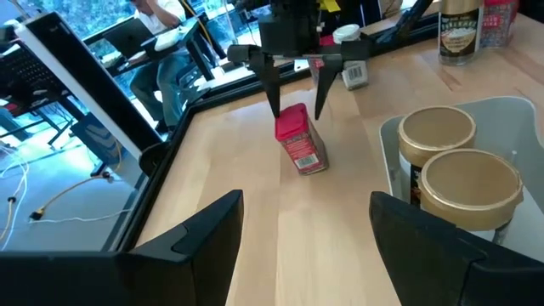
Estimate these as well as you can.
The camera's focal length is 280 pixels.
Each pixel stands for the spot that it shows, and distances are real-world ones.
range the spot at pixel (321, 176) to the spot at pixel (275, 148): 114 mm
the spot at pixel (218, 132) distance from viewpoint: 588 mm
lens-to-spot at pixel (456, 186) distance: 189 mm
